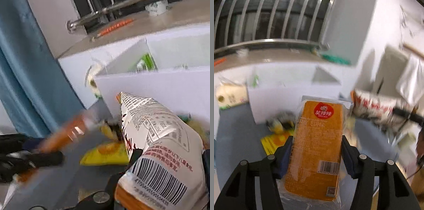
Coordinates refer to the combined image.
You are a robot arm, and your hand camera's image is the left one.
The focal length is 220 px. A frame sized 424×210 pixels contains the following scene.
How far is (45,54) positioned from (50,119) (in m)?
0.255

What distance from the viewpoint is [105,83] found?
1.401 ft

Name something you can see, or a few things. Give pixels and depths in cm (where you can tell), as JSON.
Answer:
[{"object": "yellow bag", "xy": [105, 156], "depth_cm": 37.4}, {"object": "white chip bag", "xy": [162, 134]}, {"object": "open white box", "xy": [194, 88], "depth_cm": 29.5}]

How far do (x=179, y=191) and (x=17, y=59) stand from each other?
0.794 metres

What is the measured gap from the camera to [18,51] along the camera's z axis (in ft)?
2.479

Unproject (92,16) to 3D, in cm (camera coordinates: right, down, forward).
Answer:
(-8.1, -44.5, 107.4)

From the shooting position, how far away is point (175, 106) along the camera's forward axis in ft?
1.125

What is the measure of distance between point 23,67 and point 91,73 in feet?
1.013

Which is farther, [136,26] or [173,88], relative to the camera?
[136,26]

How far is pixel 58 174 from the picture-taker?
437mm

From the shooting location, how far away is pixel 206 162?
0.092 meters

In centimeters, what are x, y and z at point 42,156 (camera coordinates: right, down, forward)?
(-7.5, 5.8, 24.6)

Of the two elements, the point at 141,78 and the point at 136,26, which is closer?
the point at 141,78

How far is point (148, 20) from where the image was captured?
2.510 feet

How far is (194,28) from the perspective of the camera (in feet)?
1.623

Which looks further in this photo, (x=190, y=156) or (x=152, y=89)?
(x=152, y=89)

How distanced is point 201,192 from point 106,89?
367mm

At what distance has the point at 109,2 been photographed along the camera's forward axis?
1.129 meters
